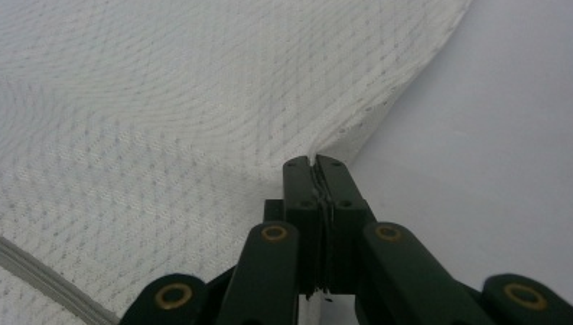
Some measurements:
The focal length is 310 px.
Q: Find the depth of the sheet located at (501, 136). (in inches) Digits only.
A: 5
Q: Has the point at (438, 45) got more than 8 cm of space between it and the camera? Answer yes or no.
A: Yes
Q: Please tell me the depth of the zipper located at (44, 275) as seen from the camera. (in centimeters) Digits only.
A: 11
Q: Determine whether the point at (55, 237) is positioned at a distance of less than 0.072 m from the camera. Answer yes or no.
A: No
